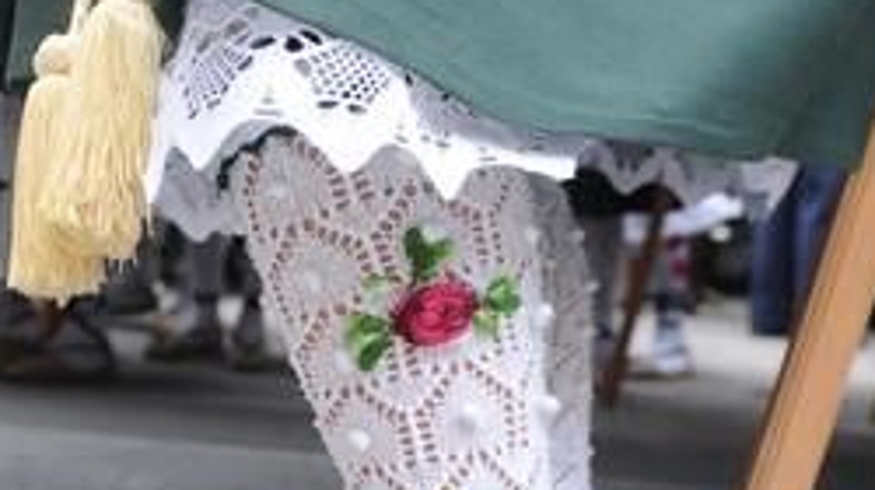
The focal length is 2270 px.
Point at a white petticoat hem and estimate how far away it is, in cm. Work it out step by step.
Location: (365, 120)
Edges: (162, 92), (785, 183)
Span in pixels = √((785 − 162)² + (183 − 92)²) = 630 px
Real span ≈ 26.1 cm
Distance from the camera = focal length × real span ÷ span in pixels = 2270 × 26.1 ÷ 630 = 94.0 cm
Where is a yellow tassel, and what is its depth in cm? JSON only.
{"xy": [106, 117], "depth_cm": 93.7}
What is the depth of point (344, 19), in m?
0.923
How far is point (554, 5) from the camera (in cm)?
99.4
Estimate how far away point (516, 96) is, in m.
0.969
